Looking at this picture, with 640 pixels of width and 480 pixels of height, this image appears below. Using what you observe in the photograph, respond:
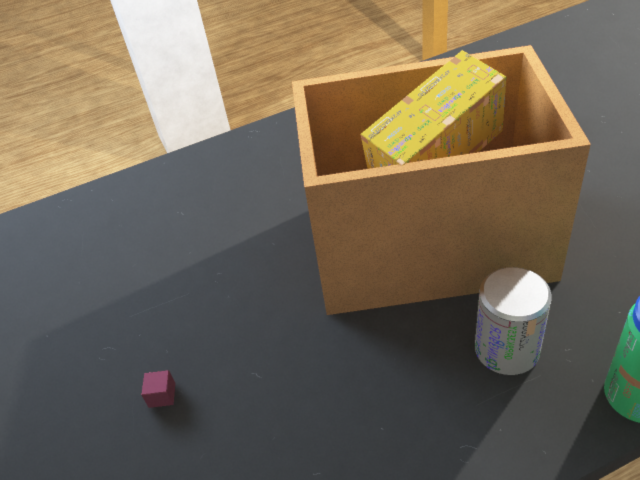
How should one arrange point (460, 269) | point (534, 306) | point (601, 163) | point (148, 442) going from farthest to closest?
1. point (601, 163)
2. point (460, 269)
3. point (148, 442)
4. point (534, 306)

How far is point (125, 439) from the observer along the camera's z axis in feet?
2.55

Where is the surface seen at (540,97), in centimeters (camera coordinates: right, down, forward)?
(25.8, -16.7, 79.7)

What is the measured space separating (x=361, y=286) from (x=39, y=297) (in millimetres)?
455

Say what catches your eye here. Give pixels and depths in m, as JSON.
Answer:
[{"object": "box", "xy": [440, 116], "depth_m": 0.738}]

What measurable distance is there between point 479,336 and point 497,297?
0.07m

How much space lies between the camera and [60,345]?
0.88 meters

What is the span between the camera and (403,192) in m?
0.73

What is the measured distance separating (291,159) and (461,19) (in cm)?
224.5

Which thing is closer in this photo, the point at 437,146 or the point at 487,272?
the point at 437,146

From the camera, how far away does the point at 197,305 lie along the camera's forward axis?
90.3cm

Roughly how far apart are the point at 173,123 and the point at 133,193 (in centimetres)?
140.8

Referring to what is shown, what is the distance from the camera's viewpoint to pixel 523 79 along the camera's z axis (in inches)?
33.46

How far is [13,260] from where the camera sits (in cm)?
100.3

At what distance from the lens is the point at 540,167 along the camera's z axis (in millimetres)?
721

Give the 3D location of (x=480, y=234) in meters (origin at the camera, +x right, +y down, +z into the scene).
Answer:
(0.186, -0.006, 0.787)

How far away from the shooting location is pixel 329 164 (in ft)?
3.06

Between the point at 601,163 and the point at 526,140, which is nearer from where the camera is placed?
the point at 526,140
